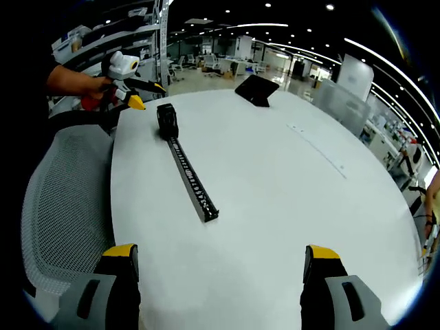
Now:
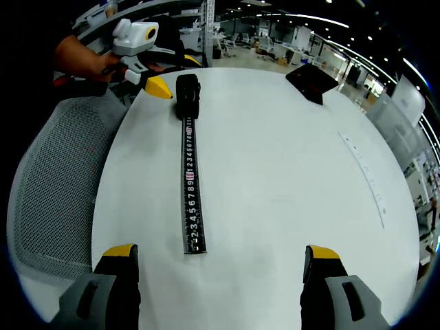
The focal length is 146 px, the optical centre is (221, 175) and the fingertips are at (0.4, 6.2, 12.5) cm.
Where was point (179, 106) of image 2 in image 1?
[162, 130]
